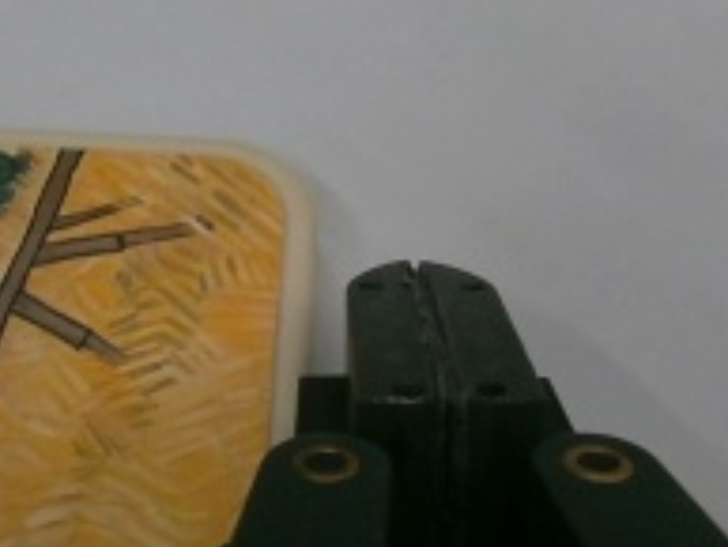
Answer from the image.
Estimate depth: the surface at (235, 322).
11.0 cm.
What is the distance between the surface at (514, 352) and the surface at (571, 152), measured point to point?
7.0 cm.
How far away from the viewer does the surface at (43, 541) sit?
9.5 cm.
Taking 20 cm as the threshold, is the surface at (50, 439) beyond it from the camera? Yes or no?
No.
Order the surface at (571, 152) and the surface at (32, 465) by distance to the camera: which is closest?
The surface at (32, 465).
